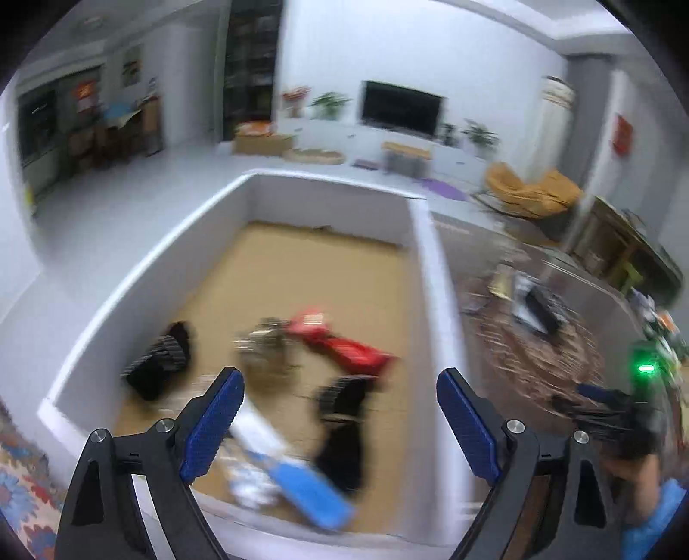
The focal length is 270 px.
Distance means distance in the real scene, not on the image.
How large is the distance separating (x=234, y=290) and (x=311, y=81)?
320.0 cm

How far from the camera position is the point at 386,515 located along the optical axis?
0.16 metres

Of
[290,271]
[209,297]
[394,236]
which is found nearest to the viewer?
[209,297]

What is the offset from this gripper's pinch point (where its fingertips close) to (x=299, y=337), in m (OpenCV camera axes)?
(-0.039, 0.004, 0.140)

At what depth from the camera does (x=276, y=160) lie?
252.2 cm

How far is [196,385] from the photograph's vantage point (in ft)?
0.73

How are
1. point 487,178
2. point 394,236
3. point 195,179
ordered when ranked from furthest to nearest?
point 195,179, point 487,178, point 394,236

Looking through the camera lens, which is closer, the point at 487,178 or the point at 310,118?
the point at 487,178

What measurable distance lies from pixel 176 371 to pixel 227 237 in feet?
0.73

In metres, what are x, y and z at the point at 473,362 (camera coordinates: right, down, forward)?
(0.167, 0.078, 0.291)

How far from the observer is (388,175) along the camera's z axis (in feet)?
7.99

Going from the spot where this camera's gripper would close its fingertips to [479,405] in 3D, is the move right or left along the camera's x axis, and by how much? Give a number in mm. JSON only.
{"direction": "right", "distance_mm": 49}

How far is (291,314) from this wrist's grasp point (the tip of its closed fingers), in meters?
0.18

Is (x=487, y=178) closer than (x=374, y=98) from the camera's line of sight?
Yes

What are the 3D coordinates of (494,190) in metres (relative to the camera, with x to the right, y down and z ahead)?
(1.278, -0.886, 1.773)

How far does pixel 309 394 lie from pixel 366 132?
2.90m

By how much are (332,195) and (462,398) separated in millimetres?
383

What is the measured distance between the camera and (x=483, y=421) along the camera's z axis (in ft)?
0.23

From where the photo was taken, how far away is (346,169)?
246.7 cm

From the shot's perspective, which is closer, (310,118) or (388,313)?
(388,313)

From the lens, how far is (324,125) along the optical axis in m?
2.48

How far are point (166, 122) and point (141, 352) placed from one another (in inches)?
168.08

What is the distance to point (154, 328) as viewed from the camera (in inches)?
9.29

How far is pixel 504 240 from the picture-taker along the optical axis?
1.870ft

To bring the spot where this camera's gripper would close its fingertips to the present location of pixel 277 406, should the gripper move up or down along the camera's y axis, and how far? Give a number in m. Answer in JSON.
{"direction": "down", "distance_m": 0.061}

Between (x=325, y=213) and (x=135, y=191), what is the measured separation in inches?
106.54

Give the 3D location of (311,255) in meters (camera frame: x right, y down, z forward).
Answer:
(-0.039, -0.065, 0.392)
